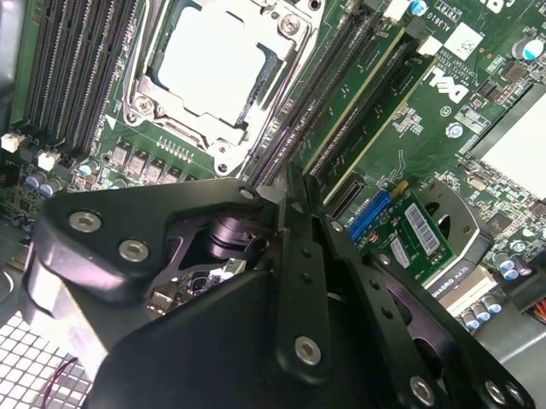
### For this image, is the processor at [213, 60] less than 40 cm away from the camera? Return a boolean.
true

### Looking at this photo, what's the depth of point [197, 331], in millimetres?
66 mm

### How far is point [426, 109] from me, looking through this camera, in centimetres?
16.9 cm

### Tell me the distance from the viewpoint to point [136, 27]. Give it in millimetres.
160 mm

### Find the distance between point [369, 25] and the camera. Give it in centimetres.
15.0 cm

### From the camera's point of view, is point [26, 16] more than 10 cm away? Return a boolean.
true

